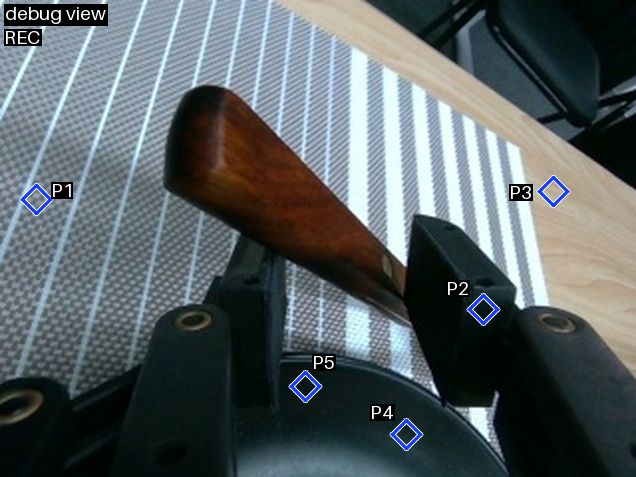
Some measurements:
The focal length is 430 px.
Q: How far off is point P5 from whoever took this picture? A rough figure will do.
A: 125 mm
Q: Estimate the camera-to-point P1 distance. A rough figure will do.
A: 121 mm
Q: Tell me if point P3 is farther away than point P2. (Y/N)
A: Y
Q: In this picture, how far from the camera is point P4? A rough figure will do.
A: 146 mm
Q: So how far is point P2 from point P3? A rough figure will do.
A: 282 mm
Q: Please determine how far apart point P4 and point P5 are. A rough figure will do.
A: 46 mm
